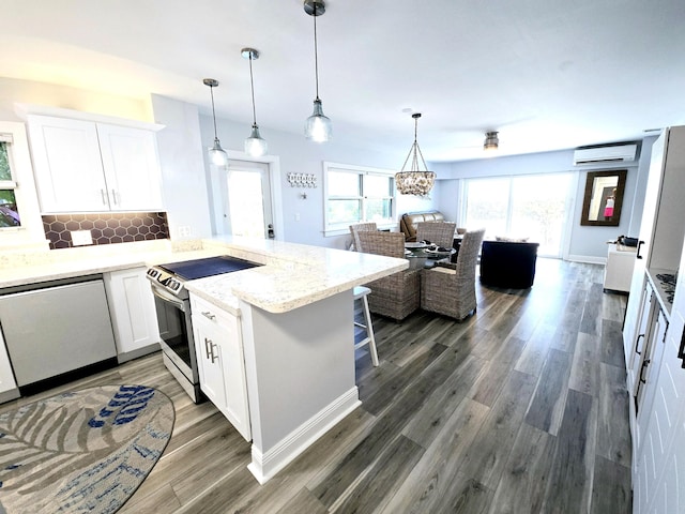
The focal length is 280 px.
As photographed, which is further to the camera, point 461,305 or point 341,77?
point 461,305

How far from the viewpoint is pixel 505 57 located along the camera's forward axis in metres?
2.06

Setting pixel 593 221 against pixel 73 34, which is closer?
pixel 73 34

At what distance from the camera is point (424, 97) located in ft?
9.46

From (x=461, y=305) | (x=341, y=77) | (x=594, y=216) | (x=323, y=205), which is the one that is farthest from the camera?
(x=594, y=216)

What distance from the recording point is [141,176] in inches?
106

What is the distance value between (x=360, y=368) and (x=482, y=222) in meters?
6.58

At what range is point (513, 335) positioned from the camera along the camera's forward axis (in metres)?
2.93

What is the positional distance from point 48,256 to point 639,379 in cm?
448

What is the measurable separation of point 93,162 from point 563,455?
13.0ft

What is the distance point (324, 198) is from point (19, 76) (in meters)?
3.44

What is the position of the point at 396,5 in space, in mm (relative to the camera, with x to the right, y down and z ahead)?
(288, -1338, 1508)

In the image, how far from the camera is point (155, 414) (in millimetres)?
1897

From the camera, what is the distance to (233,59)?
6.73 ft

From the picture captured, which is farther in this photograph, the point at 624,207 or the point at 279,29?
the point at 624,207

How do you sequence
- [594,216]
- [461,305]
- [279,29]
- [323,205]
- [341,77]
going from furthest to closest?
1. [594,216]
2. [323,205]
3. [461,305]
4. [341,77]
5. [279,29]

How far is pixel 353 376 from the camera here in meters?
1.92

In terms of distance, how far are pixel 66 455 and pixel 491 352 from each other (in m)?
3.13

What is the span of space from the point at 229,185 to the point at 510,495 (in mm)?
3821

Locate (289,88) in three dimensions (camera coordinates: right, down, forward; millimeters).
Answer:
(-487, -1549, 2600)

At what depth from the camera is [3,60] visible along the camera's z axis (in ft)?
6.57

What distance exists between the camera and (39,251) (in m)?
2.41

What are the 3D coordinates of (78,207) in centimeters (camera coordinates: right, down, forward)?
(-224, -42, 240)
